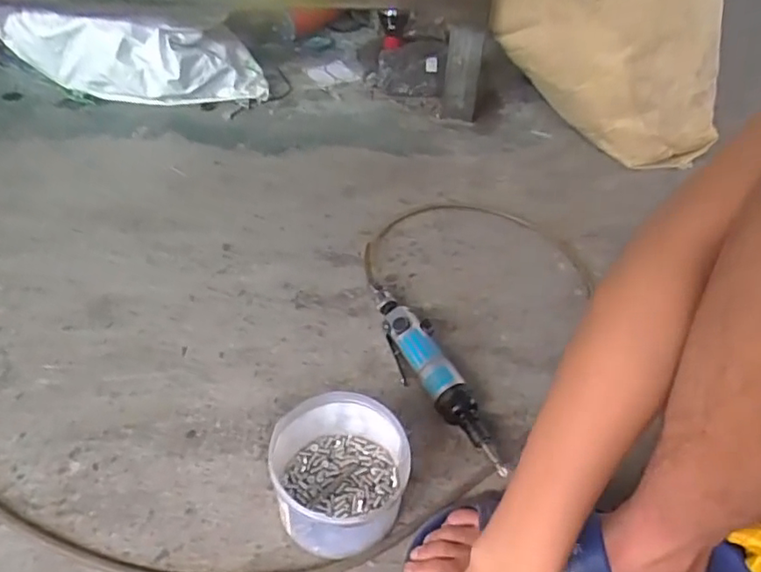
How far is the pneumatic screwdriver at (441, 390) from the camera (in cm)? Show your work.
Edge pixels: (379, 285), (500, 475)
Physical span across the line of sight ≈ 23.9 cm
Apparent span = sqrt((500 - 379)^2 + (475 - 285)^2) = 225 px
Focal length ≈ 580 px
Depth = focal length * physical span / apparent span = 580 * 23.9 / 225 = 61.6 cm
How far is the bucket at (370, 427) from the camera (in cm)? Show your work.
Edge pixels: (339, 391), (339, 559)
Physical span across the line of sight ≈ 14.7 cm
Apparent span = 559 - 391 = 168 px
Depth = focal length * physical span / apparent span = 580 * 14.7 / 168 = 50.8 cm
